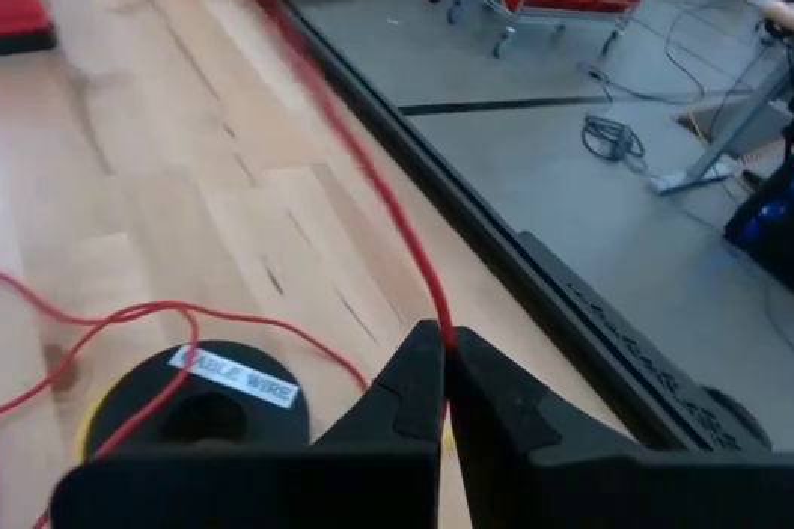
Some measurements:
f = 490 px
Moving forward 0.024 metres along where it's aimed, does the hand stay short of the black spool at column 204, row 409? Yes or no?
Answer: yes
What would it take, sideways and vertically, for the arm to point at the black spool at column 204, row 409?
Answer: 0.077 metres left, 0.049 metres down
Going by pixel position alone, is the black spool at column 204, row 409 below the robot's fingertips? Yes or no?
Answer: yes
